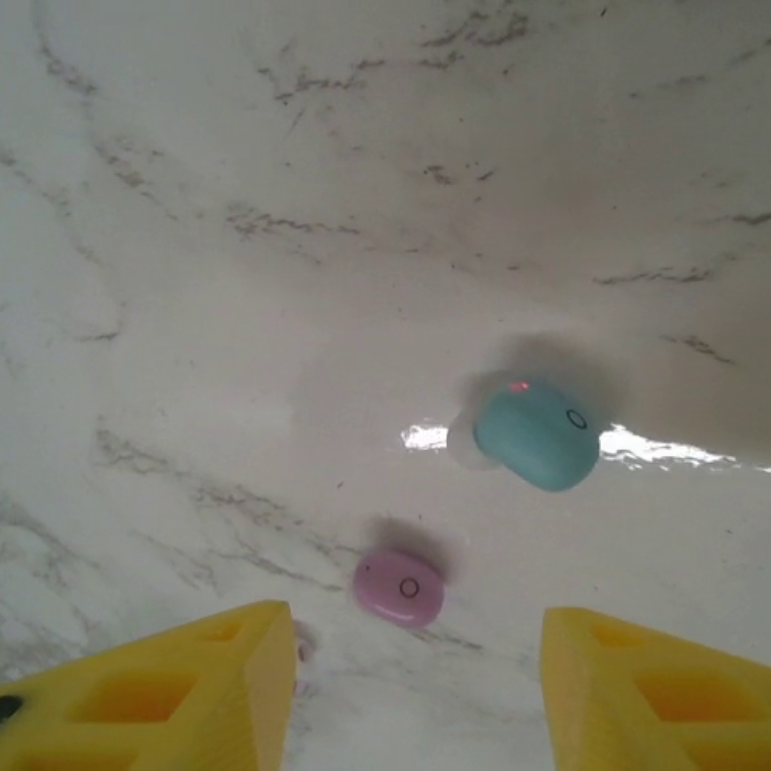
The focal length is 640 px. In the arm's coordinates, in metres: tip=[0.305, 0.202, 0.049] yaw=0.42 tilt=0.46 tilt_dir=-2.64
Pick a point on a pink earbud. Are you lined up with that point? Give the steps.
Pink earbud: at (399, 585)
Where the gripper would land: (511, 479)
Gap right in the picture ≈ -0.019 m
Gap up in the picture ≈ -0.029 m
Picture right, in the arm's axes = (cos(yaw), sin(yaw)) = (cos(0.42), sin(0.42)) = (0.913, 0.408)
Picture up, in the arm's axes = (-sin(yaw), cos(yaw)) = (-0.408, 0.913)
Move = gap right × picture right + gap up × picture up = -0.019 × (0.913, 0.408) + (-0.029) × (-0.408, 0.913) = (-0.006, -0.034) m
Goal = tip + move = (0.305, 0.202) + (-0.006, -0.034) = (0.299, 0.168) m
Distance to move = √((-0.006)² + (-0.034)²) = 0.035 m
Lined up (within 0.02 m)? 0.035 ≥ 0.02, so no
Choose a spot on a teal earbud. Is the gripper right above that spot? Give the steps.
Teal earbud: at (538, 434)
Where the gripper would land: (511, 479)
Gap right in the picture ≈ 0.008 m
Gap up in the picture ≈ 0.020 m
Picture right, in the arm's axes = (cos(yaw), sin(yaw)) = (cos(0.42), sin(0.42)) = (0.913, 0.408)
Picture up, in the arm's axes = (-sin(yaw), cos(yaw)) = (-0.408, 0.913)
Move = gap right × picture right + gap up × picture up = 0.008 × (0.913, 0.408) + 0.020 × (-0.408, 0.913) = (-0.001, 0.022) m
Goal = tip + move = (0.305, 0.202) + (-0.001, 0.022) = (0.304, 0.224) m
Distance to move = √((-0.001)² + 0.022²) = 0.022 m
Lined up (within 0.02 m)? 0.022 ≥ 0.02, so no
